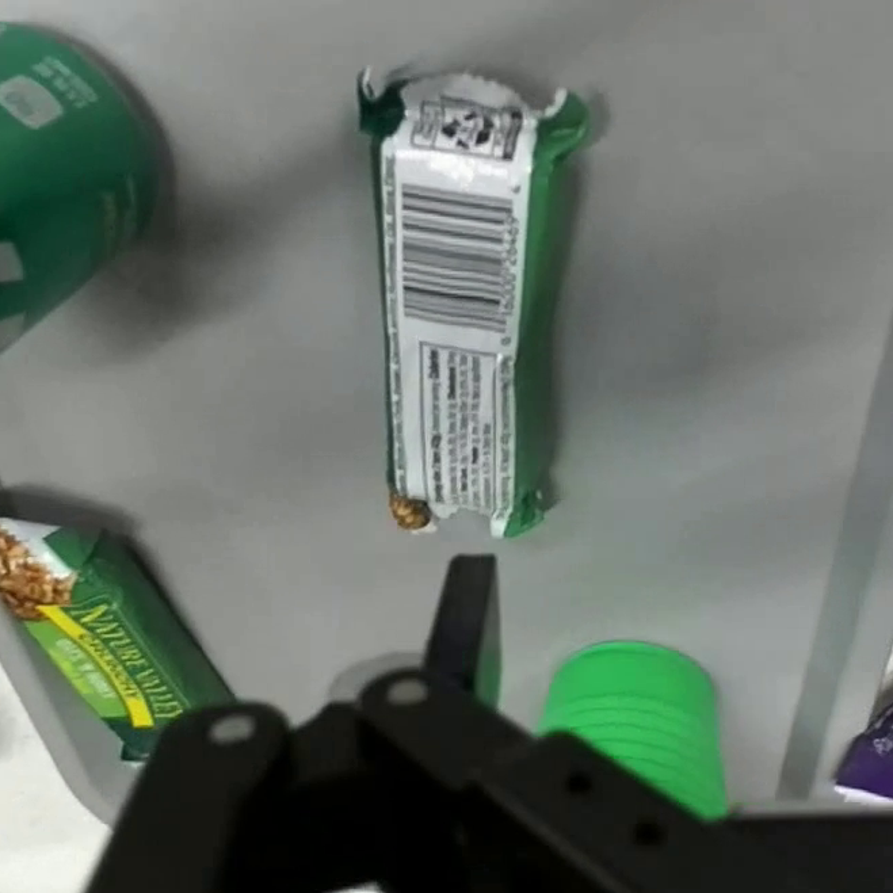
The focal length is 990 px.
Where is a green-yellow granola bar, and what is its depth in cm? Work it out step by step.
Location: (103, 629)
Edge pixels: (35, 646), (148, 566)
Apparent span = sqrt((148 - 35)^2 + (646 - 566)^2) = 138 px
Physical span ≈ 4.7 cm
Depth = focal length * physical span / apparent span = 990 * 4.7 / 138 = 33.7 cm
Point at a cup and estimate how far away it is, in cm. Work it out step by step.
Location: (652, 720)
Edge pixels: (560, 667), (721, 750)
Apparent span = sqrt((721 - 560)^2 + (750 - 667)^2) = 181 px
Physical span ≈ 5.9 cm
Depth = focal length * physical span / apparent span = 990 * 5.9 / 181 = 32.3 cm
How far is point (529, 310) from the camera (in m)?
0.240
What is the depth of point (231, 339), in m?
0.275
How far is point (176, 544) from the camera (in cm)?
33.0
